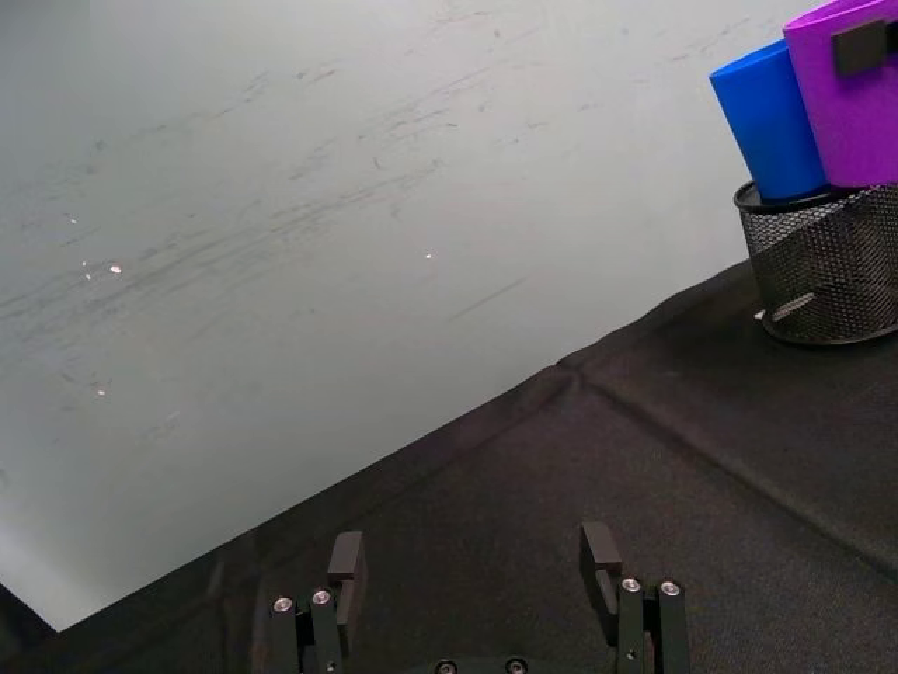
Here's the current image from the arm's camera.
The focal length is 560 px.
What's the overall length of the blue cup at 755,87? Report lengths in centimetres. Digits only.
8.4
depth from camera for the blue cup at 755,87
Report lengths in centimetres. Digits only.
29.8
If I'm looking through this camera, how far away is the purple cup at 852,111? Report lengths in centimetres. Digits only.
28.1
